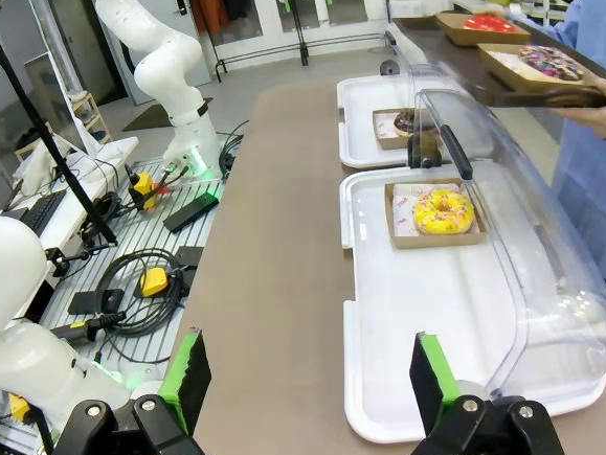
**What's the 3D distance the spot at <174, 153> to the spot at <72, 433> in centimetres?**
108 centimetres.

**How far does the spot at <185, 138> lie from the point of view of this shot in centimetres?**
104 centimetres.

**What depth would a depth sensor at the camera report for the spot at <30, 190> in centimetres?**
113 centimetres.

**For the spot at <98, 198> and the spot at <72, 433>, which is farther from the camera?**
The spot at <98, 198>.

